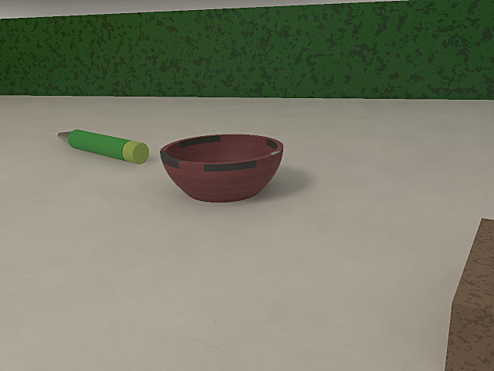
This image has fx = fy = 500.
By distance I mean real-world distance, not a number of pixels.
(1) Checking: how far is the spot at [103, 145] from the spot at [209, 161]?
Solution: 119 mm.
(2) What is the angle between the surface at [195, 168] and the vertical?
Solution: 7 deg.
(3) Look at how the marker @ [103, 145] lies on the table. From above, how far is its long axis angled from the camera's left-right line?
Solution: 41 deg.
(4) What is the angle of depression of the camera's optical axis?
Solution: 18 deg.
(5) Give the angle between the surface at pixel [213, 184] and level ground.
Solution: 64 deg.
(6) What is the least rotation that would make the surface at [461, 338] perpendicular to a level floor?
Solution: 0 deg.
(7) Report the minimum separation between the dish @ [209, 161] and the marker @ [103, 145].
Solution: 64 mm.
